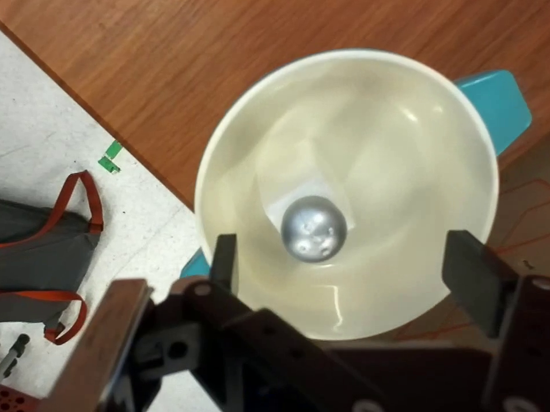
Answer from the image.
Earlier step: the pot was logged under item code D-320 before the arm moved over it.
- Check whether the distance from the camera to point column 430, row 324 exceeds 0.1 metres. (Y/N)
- Y
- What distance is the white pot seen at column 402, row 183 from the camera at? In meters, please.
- about 0.224 metres
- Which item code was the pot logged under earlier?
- D-320
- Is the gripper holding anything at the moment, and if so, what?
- No, it doesn't appear to be holding anything.
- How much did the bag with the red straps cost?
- Can't tell from the photo.
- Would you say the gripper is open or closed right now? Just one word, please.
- Open
